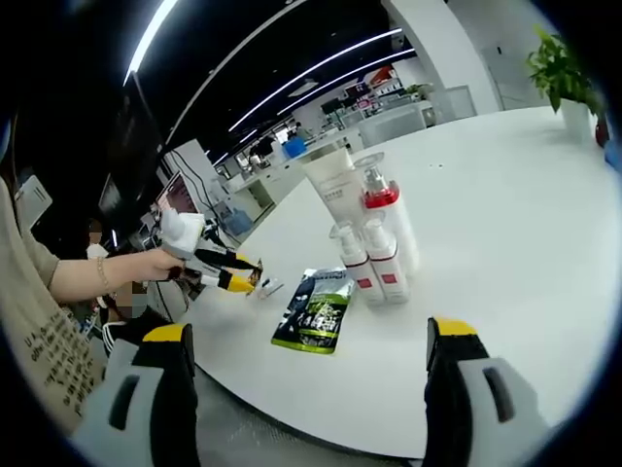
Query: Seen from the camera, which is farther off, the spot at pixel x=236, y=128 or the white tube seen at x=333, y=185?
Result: spot at pixel x=236, y=128
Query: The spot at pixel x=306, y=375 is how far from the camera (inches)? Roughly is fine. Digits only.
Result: 8
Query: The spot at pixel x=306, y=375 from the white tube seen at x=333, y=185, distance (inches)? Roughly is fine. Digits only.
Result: 9
